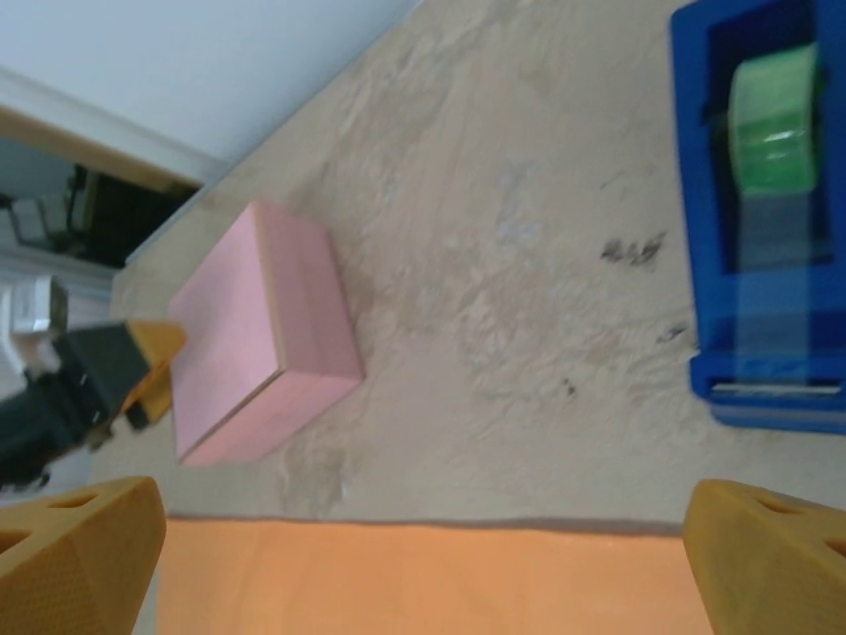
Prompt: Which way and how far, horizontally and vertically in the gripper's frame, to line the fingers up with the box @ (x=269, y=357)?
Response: It's 98 mm to the left and 99 mm down.

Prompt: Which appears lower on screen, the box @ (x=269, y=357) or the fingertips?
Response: In the photo, the fingertips appear lower than the box @ (x=269, y=357).

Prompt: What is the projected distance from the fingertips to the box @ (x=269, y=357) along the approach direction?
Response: 210 mm more.

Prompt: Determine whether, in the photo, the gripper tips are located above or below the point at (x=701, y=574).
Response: The gripper tips appear above the point at (x=701, y=574) in the photo.

